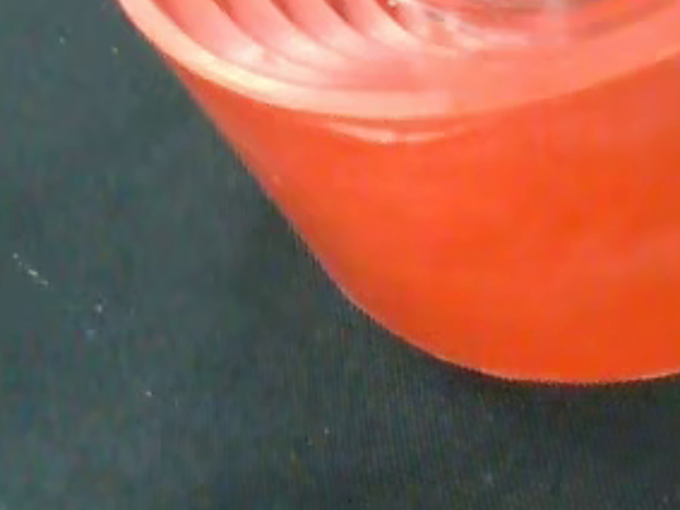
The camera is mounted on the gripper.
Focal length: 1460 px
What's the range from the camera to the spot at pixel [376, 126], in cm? Approx. 12.9cm.
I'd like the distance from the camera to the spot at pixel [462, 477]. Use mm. Approx. 162mm.
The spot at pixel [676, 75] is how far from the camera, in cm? Approx. 12.0cm.
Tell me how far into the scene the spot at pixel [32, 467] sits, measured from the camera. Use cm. Approx. 18.7cm.
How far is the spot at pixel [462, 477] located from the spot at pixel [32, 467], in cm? Approx. 5.7cm.
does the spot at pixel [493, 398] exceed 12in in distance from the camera No.
